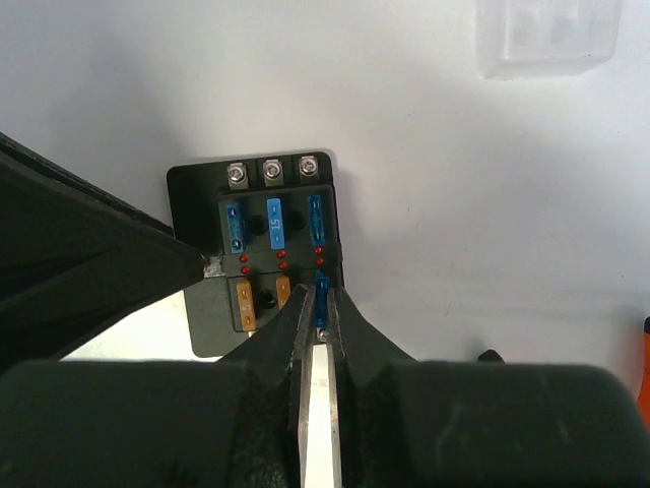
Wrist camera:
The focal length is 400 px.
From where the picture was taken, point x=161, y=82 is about 168 mm away.
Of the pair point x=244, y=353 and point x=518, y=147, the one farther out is point x=518, y=147.
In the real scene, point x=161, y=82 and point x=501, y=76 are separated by 148 mm, point to point.
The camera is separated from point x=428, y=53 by 173 mm.
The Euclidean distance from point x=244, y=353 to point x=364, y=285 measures 107 mm.
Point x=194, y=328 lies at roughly 177 mm from the camera.
